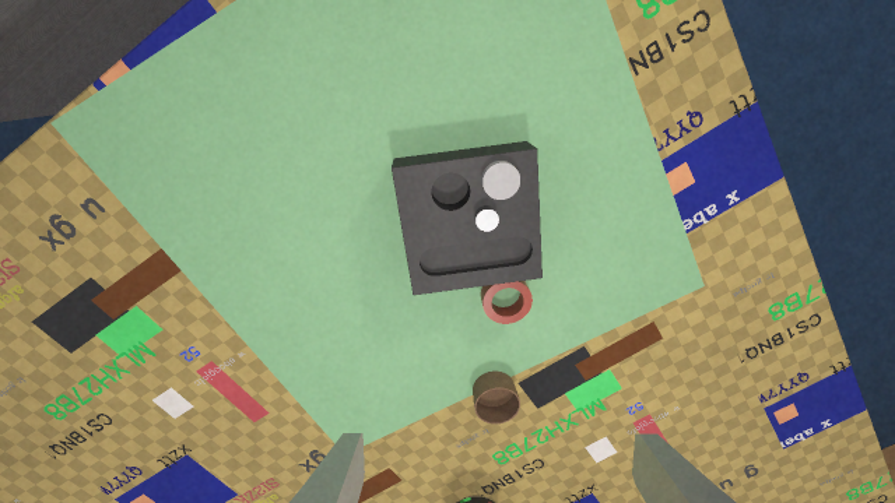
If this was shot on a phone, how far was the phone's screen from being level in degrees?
23°

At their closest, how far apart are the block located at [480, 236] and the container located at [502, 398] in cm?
12.6 cm

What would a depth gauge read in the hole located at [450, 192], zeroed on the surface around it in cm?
1.9 cm

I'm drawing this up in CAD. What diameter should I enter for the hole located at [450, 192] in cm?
3.2 cm

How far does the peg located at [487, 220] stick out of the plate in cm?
1.1 cm

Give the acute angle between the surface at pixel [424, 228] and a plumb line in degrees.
90°

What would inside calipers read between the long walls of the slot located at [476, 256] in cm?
2.8 cm

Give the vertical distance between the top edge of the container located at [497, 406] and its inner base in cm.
2.4 cm

